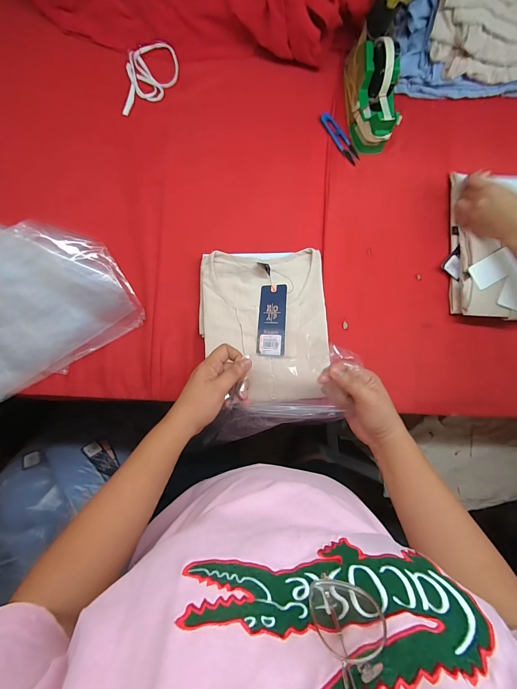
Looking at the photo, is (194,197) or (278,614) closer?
(278,614)

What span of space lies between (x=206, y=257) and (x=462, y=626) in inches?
19.94

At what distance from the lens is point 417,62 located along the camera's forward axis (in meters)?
0.544

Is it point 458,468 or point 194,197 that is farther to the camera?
point 458,468

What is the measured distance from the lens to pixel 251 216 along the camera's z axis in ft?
1.874

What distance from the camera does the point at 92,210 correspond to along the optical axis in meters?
0.507

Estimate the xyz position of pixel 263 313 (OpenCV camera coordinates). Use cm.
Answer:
(0.9, -5.1, 51.3)

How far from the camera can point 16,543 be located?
2.099 feet

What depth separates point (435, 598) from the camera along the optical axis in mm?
214

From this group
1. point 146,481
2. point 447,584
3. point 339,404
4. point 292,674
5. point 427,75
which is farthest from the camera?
point 427,75

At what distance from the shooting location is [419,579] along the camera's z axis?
226 mm

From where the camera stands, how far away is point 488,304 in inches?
21.08

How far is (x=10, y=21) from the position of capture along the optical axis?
1.679 feet

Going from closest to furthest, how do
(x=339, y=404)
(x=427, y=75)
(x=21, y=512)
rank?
(x=339, y=404) < (x=427, y=75) < (x=21, y=512)

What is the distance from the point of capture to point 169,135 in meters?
0.543

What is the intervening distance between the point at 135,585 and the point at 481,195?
675 millimetres

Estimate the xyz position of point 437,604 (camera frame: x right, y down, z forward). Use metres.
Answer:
(0.123, 0.179, 0.210)

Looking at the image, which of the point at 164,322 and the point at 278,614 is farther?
the point at 164,322

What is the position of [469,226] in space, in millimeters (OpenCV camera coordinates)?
(378, -210, 546)

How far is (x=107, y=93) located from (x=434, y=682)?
793mm

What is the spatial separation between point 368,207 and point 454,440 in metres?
0.620

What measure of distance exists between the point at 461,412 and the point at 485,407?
42 millimetres

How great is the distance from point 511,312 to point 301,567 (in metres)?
0.551
